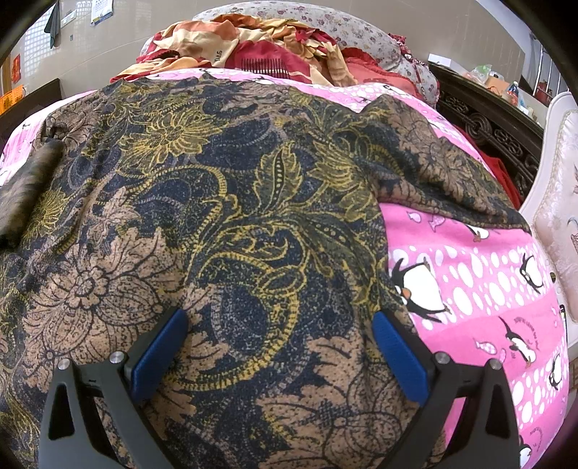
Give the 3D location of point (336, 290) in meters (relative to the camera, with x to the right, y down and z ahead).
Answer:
(0.029, 0.022, 0.107)

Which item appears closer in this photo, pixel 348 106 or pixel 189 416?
pixel 189 416

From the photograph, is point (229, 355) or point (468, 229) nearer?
point (229, 355)

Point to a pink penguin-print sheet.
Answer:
[481,289]

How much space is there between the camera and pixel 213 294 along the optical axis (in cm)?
10.5

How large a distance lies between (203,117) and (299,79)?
0.526 metres

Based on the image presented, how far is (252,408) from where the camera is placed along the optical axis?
0.241 feet

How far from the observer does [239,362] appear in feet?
0.283

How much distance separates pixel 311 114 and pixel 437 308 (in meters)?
0.194

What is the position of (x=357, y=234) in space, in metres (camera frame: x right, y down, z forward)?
(0.047, -0.007, 0.127)

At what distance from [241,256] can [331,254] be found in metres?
0.048

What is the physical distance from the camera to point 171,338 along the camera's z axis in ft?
0.268

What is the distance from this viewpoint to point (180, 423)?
64 millimetres

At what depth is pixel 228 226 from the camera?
0.127m

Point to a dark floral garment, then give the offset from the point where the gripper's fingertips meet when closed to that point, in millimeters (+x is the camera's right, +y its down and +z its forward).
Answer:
(235, 202), offset (-28, -64, 6)

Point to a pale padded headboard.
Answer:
(556, 202)

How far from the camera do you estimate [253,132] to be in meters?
0.165

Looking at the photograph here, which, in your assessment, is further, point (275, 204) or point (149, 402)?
point (275, 204)

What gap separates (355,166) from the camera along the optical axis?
0.158 m
